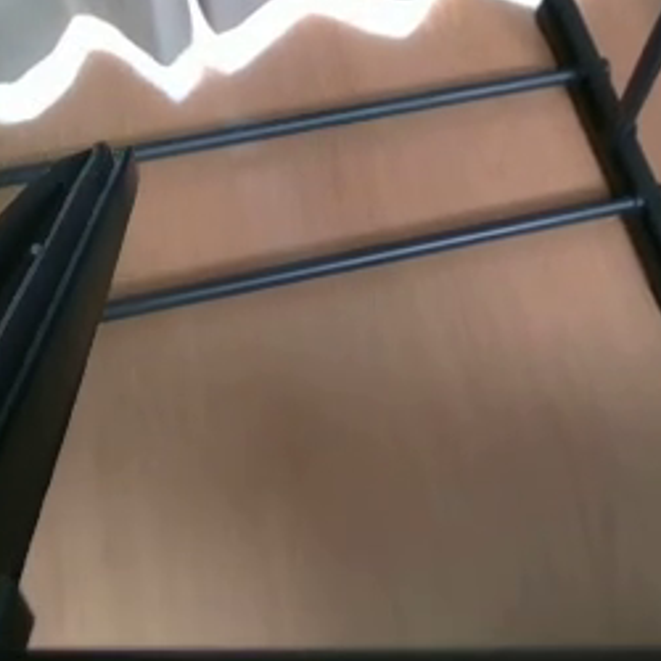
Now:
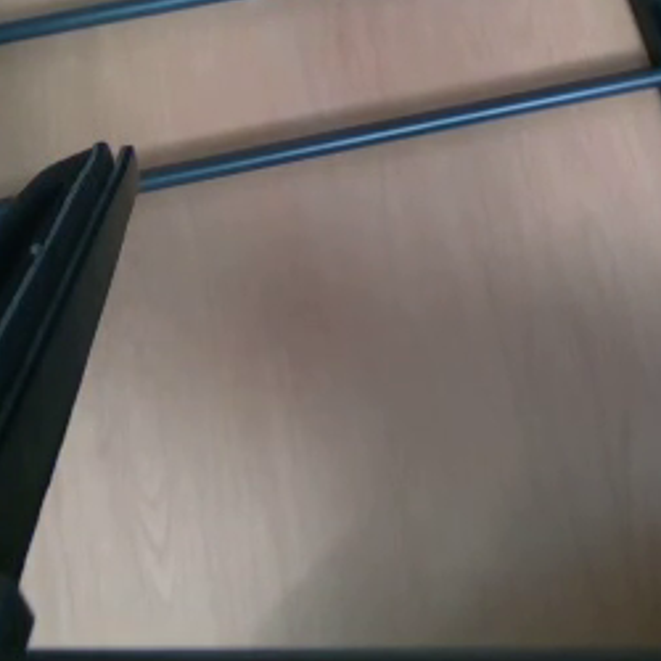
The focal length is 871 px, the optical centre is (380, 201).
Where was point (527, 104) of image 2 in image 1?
[503, 231]
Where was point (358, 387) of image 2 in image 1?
[352, 492]
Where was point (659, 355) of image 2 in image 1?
[635, 458]
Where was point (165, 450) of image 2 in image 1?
[167, 556]
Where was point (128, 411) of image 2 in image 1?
[133, 517]
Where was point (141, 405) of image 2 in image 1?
[145, 512]
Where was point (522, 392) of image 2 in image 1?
[508, 495]
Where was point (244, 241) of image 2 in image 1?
[246, 357]
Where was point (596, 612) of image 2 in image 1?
out of view
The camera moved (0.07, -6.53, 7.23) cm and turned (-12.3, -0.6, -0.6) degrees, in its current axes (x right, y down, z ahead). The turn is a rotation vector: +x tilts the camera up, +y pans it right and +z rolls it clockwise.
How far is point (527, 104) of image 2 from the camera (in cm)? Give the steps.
In image 1: (503, 231)
Lens distortion: small
Without the rotation = (503, 231) rotated by (12.3, 0.6, 0.6) degrees = (515, 44)
Parallax in y = 44 - 104 = -60 px
Pixels from centre = 44 - 201 = -157 px
Depth = (focal length * move down - pixels from centre * move ahead) / parallax = (871 * (-6.53) - (-157) * 7.23) / (-60) = (-5687.63 - (-1135.11)) / (-60) = -4552.52 / (-60) = 75.9 cm
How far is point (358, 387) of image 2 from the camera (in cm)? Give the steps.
In image 1: (352, 492)
Lens distortion: small
Without the rotation = (352, 492) rotated by (12.3, 0.6, 0.6) degrees = (360, 295)
Parallax in y = 295 - 387 = -92 px
Pixels from centre = 295 - 201 = 94 px
Depth = (focal length * move down - pixels from centre * move ahead) / parallax = (871 * (-6.53) - 94 * 7.23) / (-92) = (-5687.63 - 679.62) / (-92) = -6367.25 / (-92) = 69.2 cm
